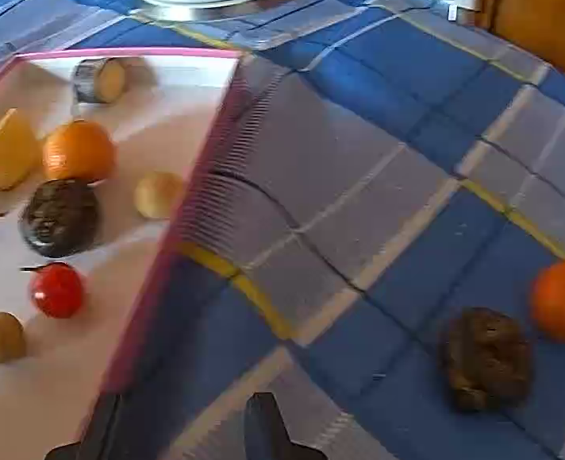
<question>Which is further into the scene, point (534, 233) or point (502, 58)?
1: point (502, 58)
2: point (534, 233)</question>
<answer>1</answer>
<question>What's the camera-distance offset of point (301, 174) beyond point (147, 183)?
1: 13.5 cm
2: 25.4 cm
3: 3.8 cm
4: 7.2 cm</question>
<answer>3</answer>
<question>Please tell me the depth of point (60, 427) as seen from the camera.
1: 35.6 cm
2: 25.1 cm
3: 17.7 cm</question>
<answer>3</answer>
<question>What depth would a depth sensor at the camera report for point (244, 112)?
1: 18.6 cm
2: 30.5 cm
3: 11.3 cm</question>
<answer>2</answer>
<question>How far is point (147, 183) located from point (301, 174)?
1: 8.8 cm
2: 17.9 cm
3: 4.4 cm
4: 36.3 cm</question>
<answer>1</answer>
